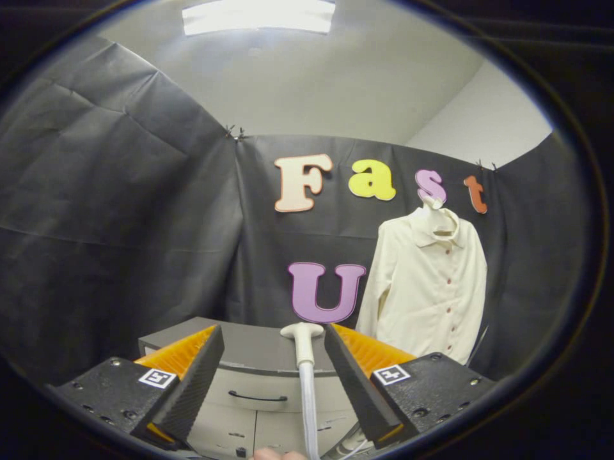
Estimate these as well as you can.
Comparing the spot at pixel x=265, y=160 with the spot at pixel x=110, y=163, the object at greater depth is the spot at pixel x=265, y=160.
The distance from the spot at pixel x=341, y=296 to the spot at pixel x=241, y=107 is 226.9 centimetres.
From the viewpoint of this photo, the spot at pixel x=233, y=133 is 100.7 centimetres away.
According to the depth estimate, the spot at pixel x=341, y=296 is 78.1 centimetres from the camera.
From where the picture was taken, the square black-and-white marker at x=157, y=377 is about 5.0 centimetres away.
